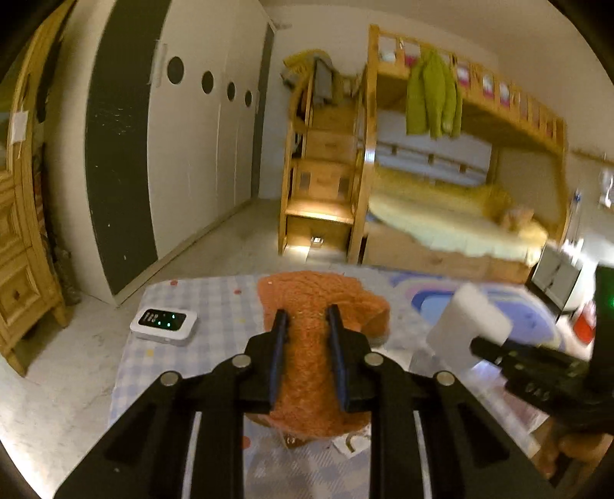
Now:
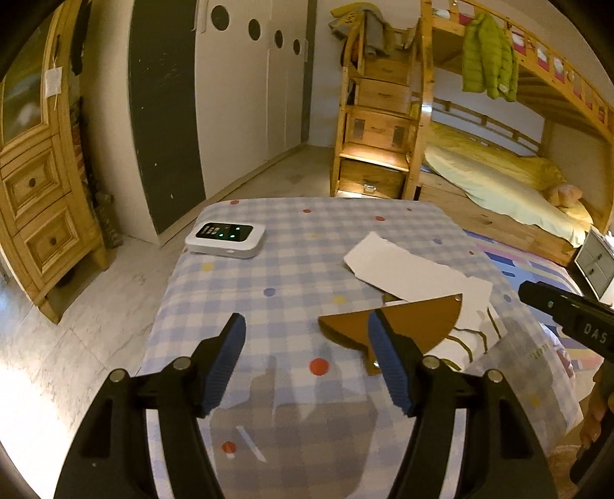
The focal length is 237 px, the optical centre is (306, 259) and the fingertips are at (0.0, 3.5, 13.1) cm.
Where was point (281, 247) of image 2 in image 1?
[212, 332]
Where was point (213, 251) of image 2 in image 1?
[153, 338]
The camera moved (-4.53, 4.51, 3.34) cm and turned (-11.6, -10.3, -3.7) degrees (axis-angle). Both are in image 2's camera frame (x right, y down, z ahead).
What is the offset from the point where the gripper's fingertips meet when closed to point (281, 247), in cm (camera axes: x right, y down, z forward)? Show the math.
In image 1: (212, 332)
Lens distortion: too large to triangulate
Depth ≈ 28.7 cm
Right of the camera = (x - centre x) · depth / focal length = (281 - 306) · 28.7 / 237 = -3.0 cm
Down from the camera = (y - centre y) · depth / focal length = (247 - 259) · 28.7 / 237 = -1.5 cm
Offset = (right, down, depth) - fingertips = (-3.0, -1.5, 28.7) - (0.0, 3.5, 13.1) = (-3.0, -5.0, 15.6) cm
Between the fingers? no
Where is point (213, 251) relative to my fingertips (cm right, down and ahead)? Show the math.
In image 1: (153, 338)
Lens distortion: too large to triangulate
Depth ≈ 26.3 cm
Right of the camera ≈ -10.8 cm
Down from the camera ≈ -0.9 cm
Offset = (right, down, depth) - fingertips = (-10.8, -0.9, 26.3) - (0.0, 3.5, 13.1) = (-10.8, -4.4, 13.2) cm
Between the fingers? no
